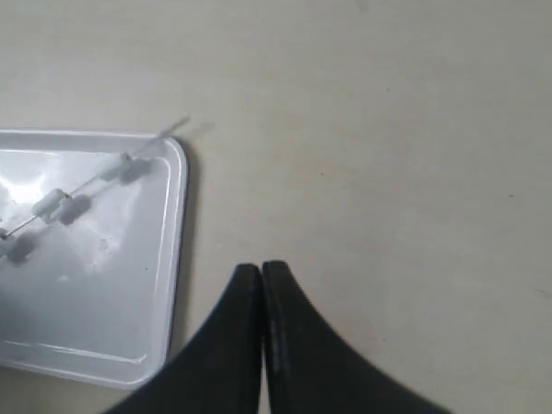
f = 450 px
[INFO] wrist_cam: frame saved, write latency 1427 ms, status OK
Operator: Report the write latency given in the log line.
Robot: 1427 ms
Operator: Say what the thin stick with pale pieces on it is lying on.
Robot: The stick is lying on the grey tray, with its tip reaching past the rim.
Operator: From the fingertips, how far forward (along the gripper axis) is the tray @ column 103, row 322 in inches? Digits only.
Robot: 7.7
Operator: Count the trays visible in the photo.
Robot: One tray
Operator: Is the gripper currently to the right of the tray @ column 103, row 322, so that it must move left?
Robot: yes
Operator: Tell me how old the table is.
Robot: I can't tell the table's age from a photo.
